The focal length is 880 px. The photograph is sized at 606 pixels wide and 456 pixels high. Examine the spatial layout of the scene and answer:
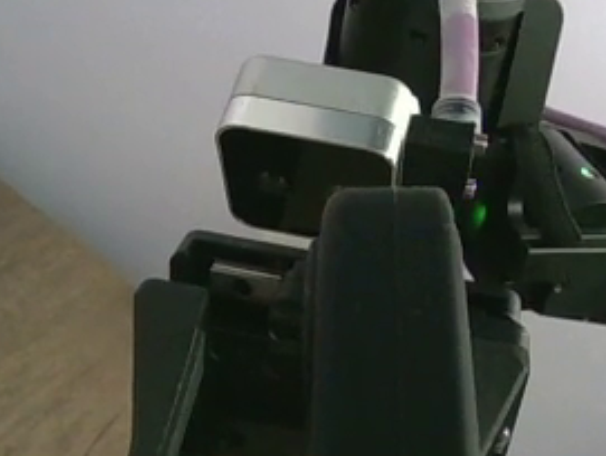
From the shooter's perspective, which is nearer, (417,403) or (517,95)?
(417,403)

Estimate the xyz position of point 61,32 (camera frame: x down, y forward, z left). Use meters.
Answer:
(-0.184, 0.859, 0.226)

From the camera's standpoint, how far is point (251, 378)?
0.26 metres

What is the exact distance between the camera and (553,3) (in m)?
0.28

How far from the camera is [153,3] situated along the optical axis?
835 mm

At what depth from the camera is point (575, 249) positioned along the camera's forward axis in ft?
1.01

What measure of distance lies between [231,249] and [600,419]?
2.289ft

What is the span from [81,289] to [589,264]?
554mm

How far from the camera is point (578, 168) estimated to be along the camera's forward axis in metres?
0.33

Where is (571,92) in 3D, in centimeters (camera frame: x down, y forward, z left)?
(-12.0, 76.8, -24.0)

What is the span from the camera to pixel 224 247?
0.26 meters

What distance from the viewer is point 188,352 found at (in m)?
0.22

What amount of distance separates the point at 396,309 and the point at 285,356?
0.19m

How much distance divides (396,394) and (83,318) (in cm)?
71.3

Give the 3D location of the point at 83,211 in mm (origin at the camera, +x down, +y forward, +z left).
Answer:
(-16, 898, 216)

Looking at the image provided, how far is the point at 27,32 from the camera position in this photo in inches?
34.08

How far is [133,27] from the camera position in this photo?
0.84 metres

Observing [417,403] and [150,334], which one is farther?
[150,334]

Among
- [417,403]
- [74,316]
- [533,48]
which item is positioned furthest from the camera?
[74,316]

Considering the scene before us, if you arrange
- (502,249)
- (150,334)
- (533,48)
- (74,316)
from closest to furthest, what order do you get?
(150,334)
(533,48)
(502,249)
(74,316)

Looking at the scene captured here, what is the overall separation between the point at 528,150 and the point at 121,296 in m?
0.57

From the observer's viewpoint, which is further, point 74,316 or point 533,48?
point 74,316

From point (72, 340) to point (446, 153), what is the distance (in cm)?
56.5
